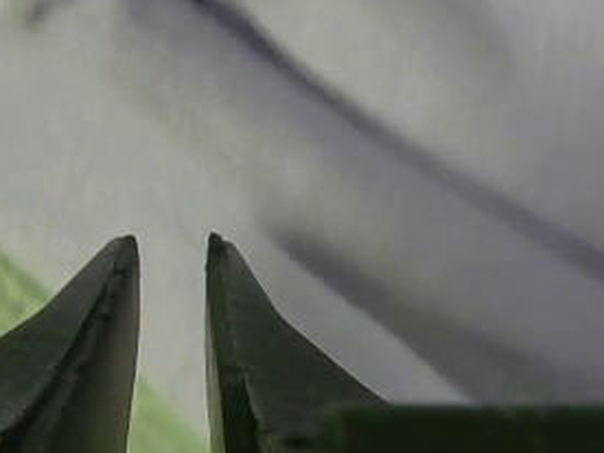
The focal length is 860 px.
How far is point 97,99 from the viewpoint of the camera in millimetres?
182

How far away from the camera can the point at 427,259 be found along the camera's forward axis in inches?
5.47

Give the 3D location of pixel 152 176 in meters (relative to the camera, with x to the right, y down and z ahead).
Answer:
(-0.032, -0.011, 0.179)

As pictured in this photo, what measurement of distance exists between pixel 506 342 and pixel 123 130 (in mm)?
89

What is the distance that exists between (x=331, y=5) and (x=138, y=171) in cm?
6.7

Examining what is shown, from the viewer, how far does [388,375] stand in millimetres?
158

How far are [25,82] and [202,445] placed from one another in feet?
0.32

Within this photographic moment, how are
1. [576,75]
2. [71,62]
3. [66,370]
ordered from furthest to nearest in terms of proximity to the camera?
[71,62] > [576,75] > [66,370]

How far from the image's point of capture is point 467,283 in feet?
0.45

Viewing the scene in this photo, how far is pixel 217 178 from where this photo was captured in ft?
0.54

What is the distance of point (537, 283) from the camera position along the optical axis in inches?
5.14

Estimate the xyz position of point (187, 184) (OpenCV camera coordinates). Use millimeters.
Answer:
(-23, -8, 173)

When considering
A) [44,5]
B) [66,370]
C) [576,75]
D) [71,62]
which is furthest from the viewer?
[71,62]

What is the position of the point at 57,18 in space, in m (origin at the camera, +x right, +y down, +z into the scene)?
(-0.047, -0.040, 0.158)

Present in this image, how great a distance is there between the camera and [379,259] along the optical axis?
0.14 meters

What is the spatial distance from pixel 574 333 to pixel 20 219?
143mm

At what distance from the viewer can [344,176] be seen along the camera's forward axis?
0.467 ft

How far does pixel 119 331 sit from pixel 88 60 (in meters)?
0.07

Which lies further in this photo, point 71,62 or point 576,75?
point 71,62

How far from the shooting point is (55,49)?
184 mm

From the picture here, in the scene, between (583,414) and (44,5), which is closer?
(583,414)

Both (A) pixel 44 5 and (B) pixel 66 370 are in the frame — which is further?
(A) pixel 44 5

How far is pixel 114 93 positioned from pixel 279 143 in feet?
0.16
